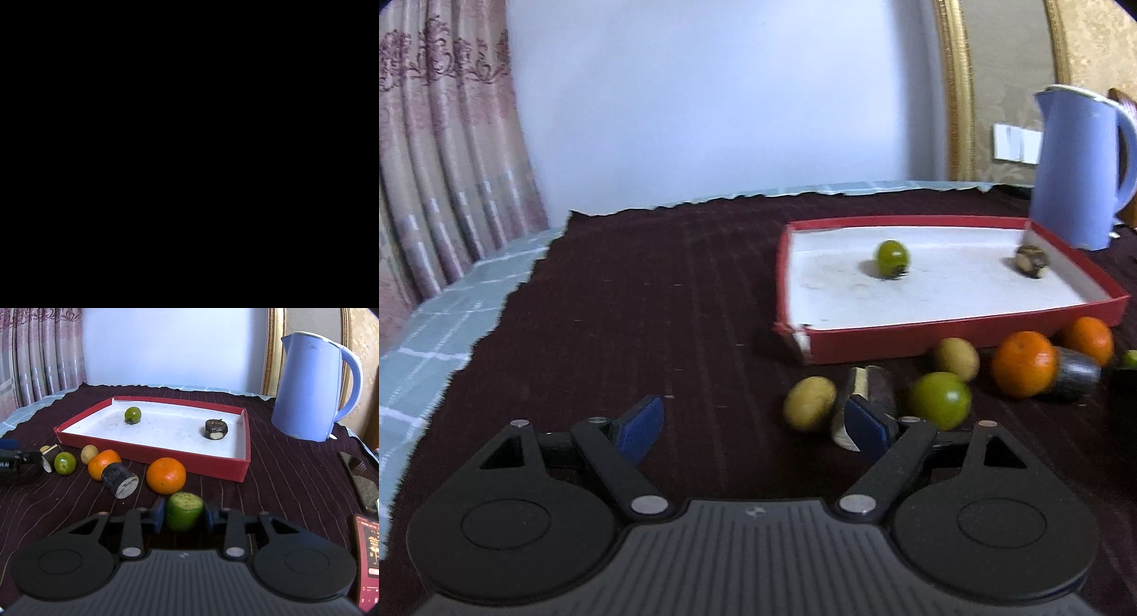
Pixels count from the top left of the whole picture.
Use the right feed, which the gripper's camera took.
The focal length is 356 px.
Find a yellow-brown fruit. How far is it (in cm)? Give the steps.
Location: (809, 404)
Edges: (800, 432), (818, 376)
Apparent size = √((818 - 800)² + (432 - 376)²) = 59 px
Physical size ≈ 3.2 cm
Depth = focal length × physical size / apparent size = 356 × 3.2 / 59 = 19.3 cm
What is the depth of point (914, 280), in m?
0.306
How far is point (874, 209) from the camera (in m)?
0.488
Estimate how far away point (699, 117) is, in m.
0.824
